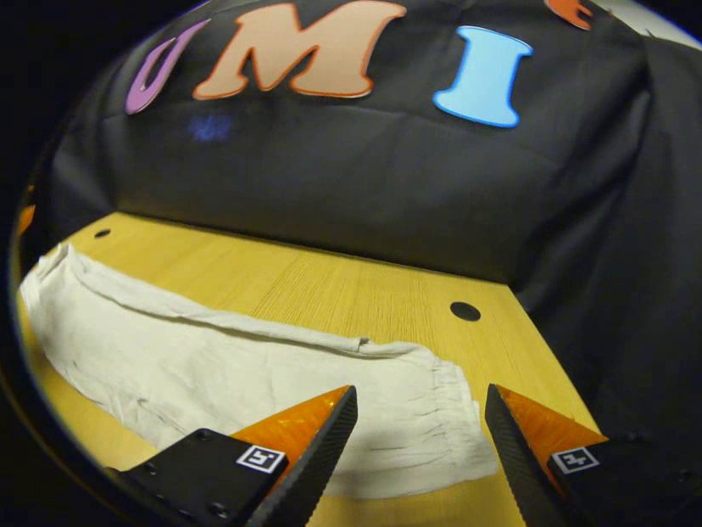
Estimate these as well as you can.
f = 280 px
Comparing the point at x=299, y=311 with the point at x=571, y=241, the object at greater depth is the point at x=571, y=241.
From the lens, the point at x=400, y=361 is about 300 millimeters away.
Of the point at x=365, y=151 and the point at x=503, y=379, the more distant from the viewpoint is the point at x=365, y=151.
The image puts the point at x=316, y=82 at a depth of 399 millimeters.
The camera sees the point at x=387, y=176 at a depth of 485 millimeters.
